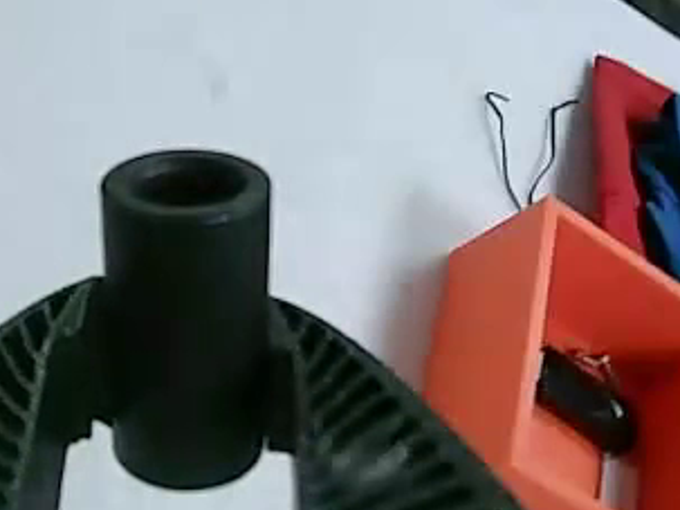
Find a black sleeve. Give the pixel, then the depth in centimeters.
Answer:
[187, 313], 12.2 centimeters

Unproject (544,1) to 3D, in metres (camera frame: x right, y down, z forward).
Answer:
(0.099, -0.124, 0.501)

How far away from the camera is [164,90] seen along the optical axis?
1.127ft

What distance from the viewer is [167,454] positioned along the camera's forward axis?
132 mm

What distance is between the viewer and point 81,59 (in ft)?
1.075

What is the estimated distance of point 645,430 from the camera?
405 mm

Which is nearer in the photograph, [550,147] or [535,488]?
[535,488]

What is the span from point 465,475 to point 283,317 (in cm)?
4.0

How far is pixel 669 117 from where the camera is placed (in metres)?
0.479

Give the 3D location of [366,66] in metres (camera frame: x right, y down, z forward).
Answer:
(0.011, -0.076, 0.409)

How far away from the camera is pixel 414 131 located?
0.409m

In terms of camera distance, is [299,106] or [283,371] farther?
[299,106]

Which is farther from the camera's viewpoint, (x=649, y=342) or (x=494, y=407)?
(x=649, y=342)

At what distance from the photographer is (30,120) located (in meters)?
0.307

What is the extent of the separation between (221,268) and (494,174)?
319 millimetres

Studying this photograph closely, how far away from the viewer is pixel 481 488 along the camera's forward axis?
0.100 meters

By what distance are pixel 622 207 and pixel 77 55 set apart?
0.768ft

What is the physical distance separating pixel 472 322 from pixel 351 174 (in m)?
0.070
